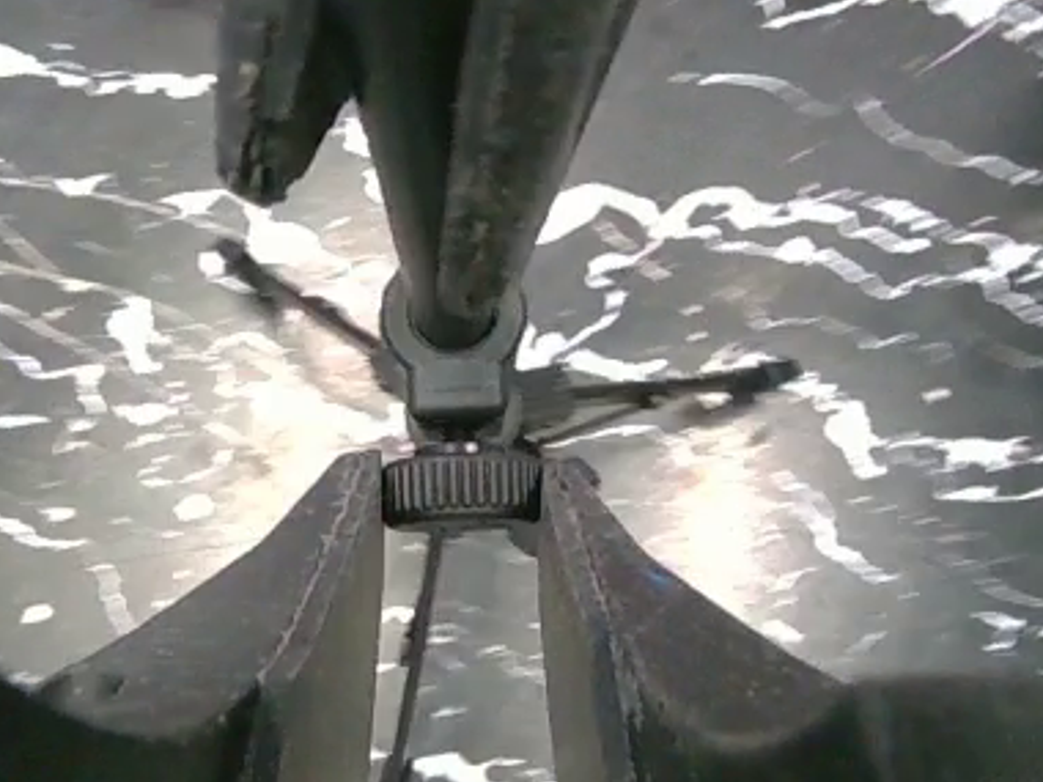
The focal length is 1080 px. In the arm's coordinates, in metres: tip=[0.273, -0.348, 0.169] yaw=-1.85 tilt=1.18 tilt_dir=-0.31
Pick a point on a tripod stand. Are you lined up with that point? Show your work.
Tripod stand: pixel (547, 401)
Spot straight below the gripper: (468, 488)
Offset right in the picture ≈ 0.032 m
Offset up in the picture ≈ 0.053 m
Picture right, in the arm's axes = (cos(yaw), sin(yaw)) = (cos(-1.85), sin(-1.85)) = (-0.276, -0.961)
Picture up, in the arm's axes = (-sin(yaw), cos(yaw)) = (0.961, -0.276)
Move = offset right × picture right + offset up × picture up = 0.032 × (-0.276, -0.961) + 0.053 × (0.961, -0.276) = (0.042, -0.045) m
Goal = tip + move = (0.273, -0.348) + (0.042, -0.045) = (0.315, -0.393) m
Distance to move = √(0.042² + (-0.045)²) = 0.062 m
Lined up (within 0.02 m)? 0.062 ≥ 0.02, so no
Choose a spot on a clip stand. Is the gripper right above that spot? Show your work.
Clip stand: pixel (476, 410)
Spot straight below the gripper: (468, 488)
Offset right in the picture ≈ 0.001 m
Offset up in the picture ≈ 0.009 m
Picture right, in the arm's axes = (cos(yaw), sin(yaw)) = (cos(-1.85), sin(-1.85)) = (-0.276, -0.961)
Picture up, in the arm's axes = (-sin(yaw), cos(yaw)) = (0.961, -0.276)
Move = offset right × picture right + offset up × picture up = 0.001 × (-0.276, -0.961) + 0.009 × (0.961, -0.276) = (0.008, -0.003) m
Goal = tip + move = (0.273, -0.348) + (0.008, -0.003) = (0.281, -0.351) m
Distance to move = √(0.008² + (-0.003)²) = 0.009 m
Lined up (within 0.02 m)? 0.009 < 0.02, so yes
